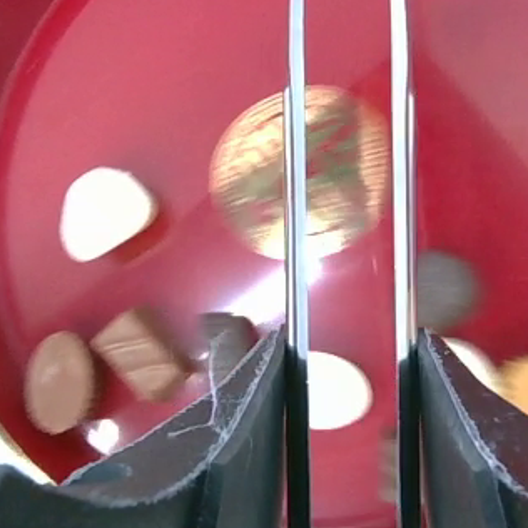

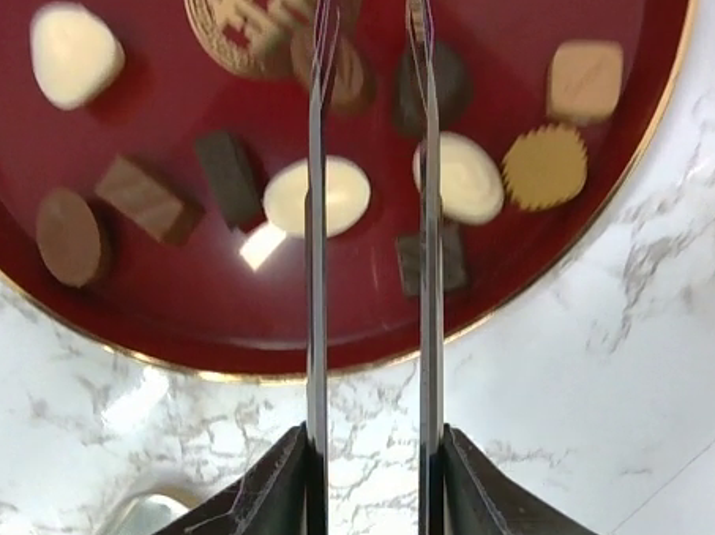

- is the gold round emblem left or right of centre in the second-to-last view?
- right
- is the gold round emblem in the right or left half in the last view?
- left
